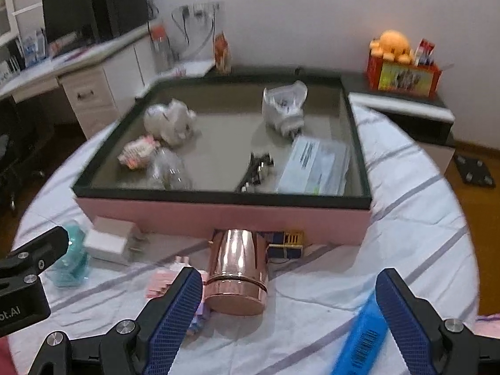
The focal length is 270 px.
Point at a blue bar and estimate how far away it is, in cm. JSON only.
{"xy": [356, 358], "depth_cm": 15.7}
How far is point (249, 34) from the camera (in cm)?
118.1
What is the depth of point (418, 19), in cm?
100.0
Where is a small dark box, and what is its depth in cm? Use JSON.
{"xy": [288, 242], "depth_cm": 21.7}
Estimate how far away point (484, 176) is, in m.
1.322
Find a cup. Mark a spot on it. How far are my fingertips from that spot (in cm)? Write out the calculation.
Where the fingertips would meet: pixel (289, 276), depth ≈ 12.9 cm
Cup: pixel (240, 274), depth ≈ 17.5 cm
Ahead = object depth - fingertip depth = 17.5 - 12.9 = 4.6 cm
Right of the fingertips ≈ -3.2 cm
Down from the fingertips ≈ 1.2 cm
Straight-line distance = √(ahead² + right² + down²) = √(4.6² + (-3.2)² + 1.2²) = 5.7 cm
